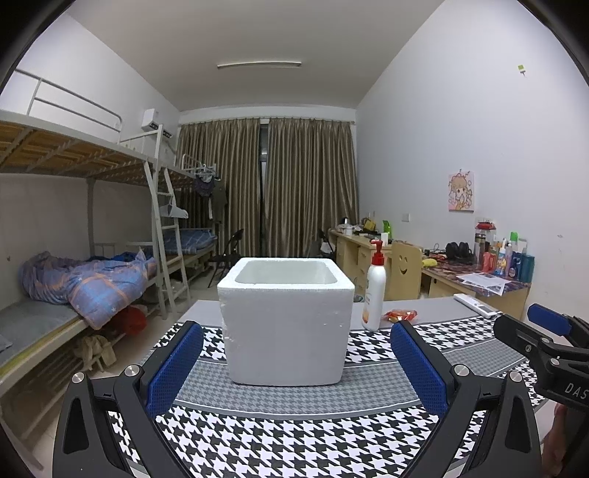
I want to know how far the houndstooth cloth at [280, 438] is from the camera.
20.2 cm
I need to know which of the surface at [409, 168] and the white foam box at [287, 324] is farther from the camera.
the surface at [409, 168]
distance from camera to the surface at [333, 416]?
23.8 cm
